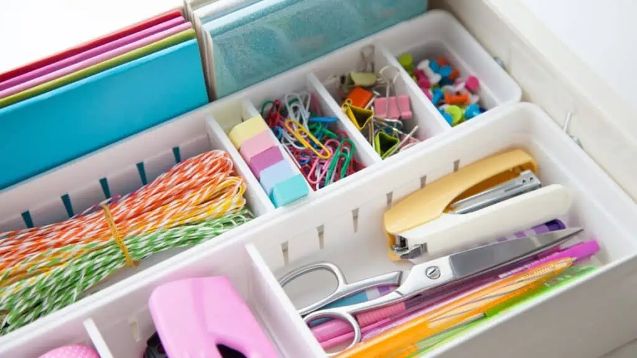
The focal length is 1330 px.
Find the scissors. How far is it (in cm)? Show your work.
Pixel: (422, 276)
Edge pixels: (299, 309), (580, 230)
Apparent span = sqrt((580 - 299)^2 + (309 - 230)^2) = 292 px
Physical span: about 16.6 cm
Depth = focal length * physical span / apparent span = 1330 * 16.6 / 292 = 75.6 cm
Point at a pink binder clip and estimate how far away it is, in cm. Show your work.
Pixel: (393, 107)
Edge pixels: (374, 106), (410, 108)
Apparent span = sqrt((410 - 374)^2 + (108 - 106)^2) = 36 px
Physical span: about 2.3 cm
Depth = focal length * physical span / apparent span = 1330 * 2.3 / 36 = 85.0 cm
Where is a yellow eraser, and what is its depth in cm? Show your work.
Pixel: (247, 130)
Edge pixels: (230, 140), (264, 120)
Apparent span = sqrt((264 - 230)^2 + (140 - 120)^2) = 39 px
Physical span: about 2.3 cm
Depth = focal length * physical span / apparent span = 1330 * 2.3 / 39 = 78.4 cm
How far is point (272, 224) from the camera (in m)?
0.753
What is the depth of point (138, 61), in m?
0.752
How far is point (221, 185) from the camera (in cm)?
76.9
